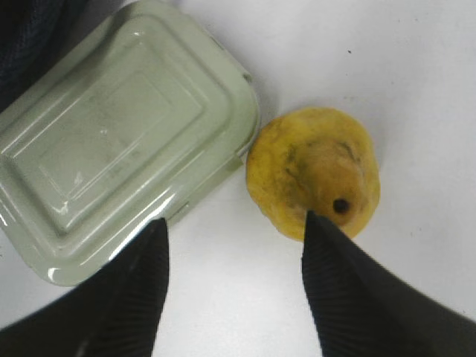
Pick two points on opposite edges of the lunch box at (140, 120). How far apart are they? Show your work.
Physical span ≈ 14.4 cm
Opposite edges: (8, 237), (223, 48)
Apparent span = √((223 - 8)² + (237 - 48)²) = 286 px
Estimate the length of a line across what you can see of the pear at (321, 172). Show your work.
Physical span ≈ 6.8 cm
Opposite edges: (246, 177), (378, 169)
Apparent span = √((378 - 246)² + (177 - 169)²) = 132 px
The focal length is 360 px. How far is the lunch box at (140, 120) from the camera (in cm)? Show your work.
Distance from the camera = focal length × physical span / apparent span = 360 × 14.4 / 286 = 18.1 cm
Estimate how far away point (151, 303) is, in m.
0.10
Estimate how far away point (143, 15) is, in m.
0.19
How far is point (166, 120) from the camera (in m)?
0.18
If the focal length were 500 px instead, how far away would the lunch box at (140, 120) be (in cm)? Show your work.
Distance from the camera = focal length × physical span / apparent span = 500 × 14.4 / 286 = 25.2 cm
